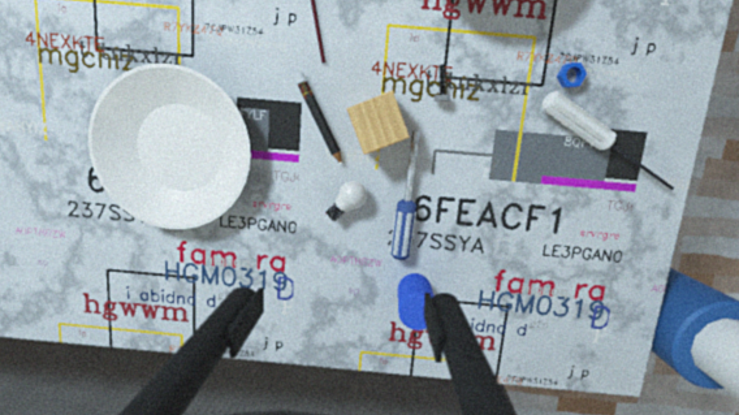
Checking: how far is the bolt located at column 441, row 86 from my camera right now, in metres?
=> Approximately 0.356 m.
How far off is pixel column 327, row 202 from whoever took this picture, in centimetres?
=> 38.8 cm.
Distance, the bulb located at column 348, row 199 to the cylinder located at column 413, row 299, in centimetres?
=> Approximately 10.3 cm.
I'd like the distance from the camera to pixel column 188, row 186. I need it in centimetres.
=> Pixel column 188, row 186 sits about 38.8 cm away.
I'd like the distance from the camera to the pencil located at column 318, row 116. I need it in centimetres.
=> Estimated at 36.6 cm.
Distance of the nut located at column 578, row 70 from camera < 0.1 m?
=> no
